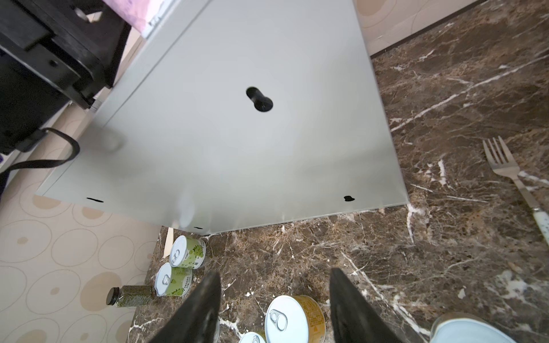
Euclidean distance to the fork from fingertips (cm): 35.1
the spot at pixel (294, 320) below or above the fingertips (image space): below
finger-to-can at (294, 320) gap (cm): 24.2
